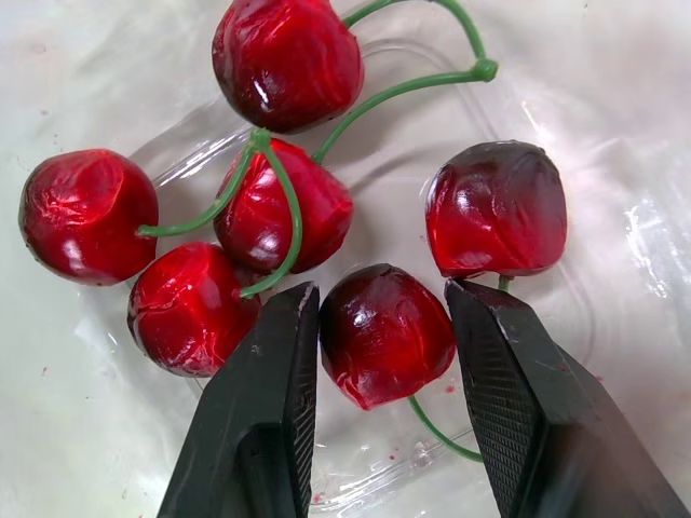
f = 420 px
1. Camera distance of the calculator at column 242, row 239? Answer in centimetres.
Not in the image.
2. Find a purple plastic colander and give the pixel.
No purple plastic colander in view.
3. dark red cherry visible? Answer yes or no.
Yes.
